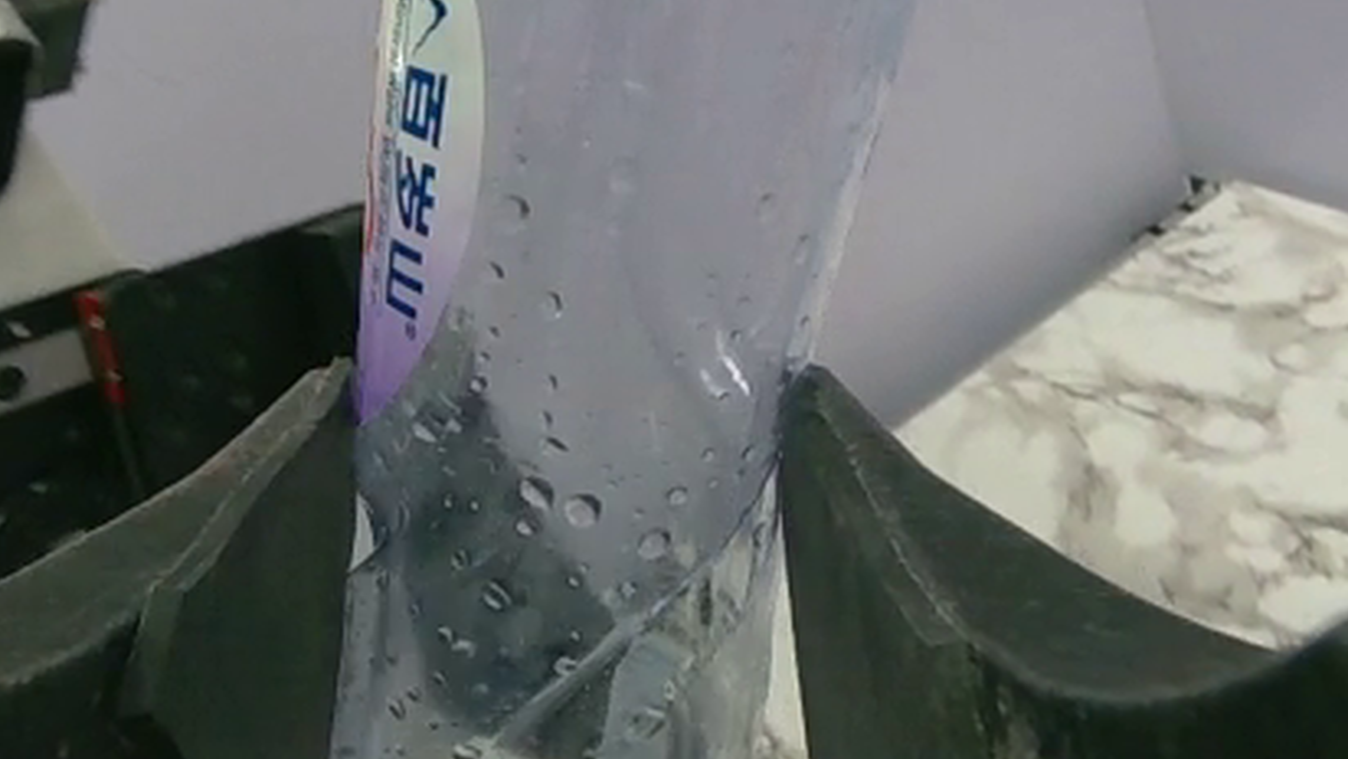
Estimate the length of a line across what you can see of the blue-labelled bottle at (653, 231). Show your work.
Actual size ~ 4.7 cm
Opposite edges: (372, 210), (839, 246)
Apparent size = sqrt((839 - 372)**2 + (246 - 210)**2) = 468 px
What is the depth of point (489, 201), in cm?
12.0
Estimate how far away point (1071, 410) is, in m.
0.740
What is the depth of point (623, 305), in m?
0.122
